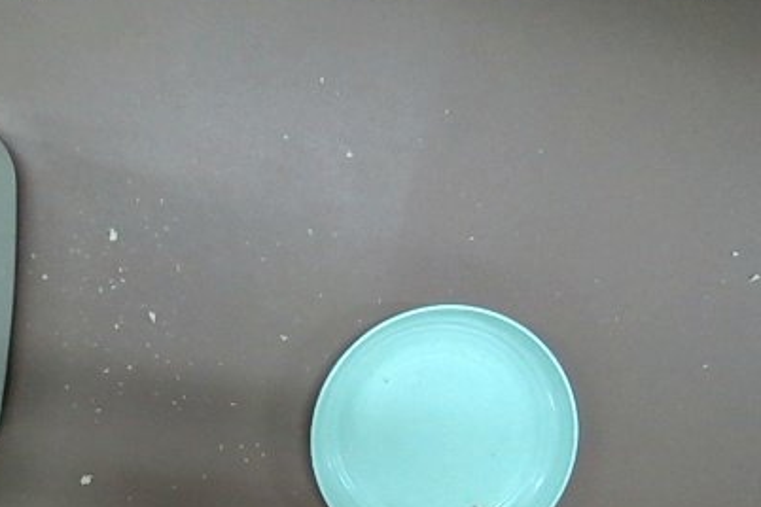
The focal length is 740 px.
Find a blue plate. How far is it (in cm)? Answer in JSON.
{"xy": [447, 420], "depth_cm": 55.5}
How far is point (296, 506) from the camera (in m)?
0.565
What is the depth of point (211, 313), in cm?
54.3
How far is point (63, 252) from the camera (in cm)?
53.3
